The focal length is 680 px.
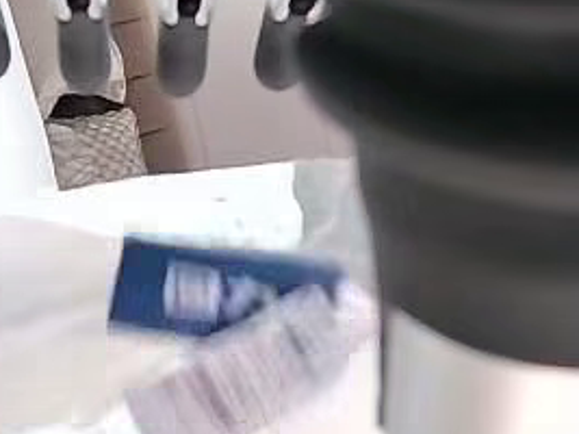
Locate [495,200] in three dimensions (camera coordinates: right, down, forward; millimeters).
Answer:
(19, -1, 71)

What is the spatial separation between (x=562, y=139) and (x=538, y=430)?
42mm

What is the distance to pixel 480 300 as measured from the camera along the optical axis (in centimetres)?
8.0

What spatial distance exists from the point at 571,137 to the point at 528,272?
0.02 m

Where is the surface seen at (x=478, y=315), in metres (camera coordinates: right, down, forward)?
(0.021, 0.012, 0.082)

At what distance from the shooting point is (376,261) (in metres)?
0.09

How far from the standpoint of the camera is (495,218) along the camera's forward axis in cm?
7.2

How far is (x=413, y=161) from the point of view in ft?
0.24

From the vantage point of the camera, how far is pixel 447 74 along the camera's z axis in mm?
68

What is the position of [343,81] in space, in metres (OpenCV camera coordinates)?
(0.005, -0.014, 0.075)

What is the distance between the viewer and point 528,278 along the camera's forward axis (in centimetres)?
7.6

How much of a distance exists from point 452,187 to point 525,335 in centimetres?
2.1

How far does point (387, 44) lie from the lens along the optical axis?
70 mm

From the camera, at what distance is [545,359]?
83 mm

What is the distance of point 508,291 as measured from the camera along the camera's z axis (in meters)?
0.08
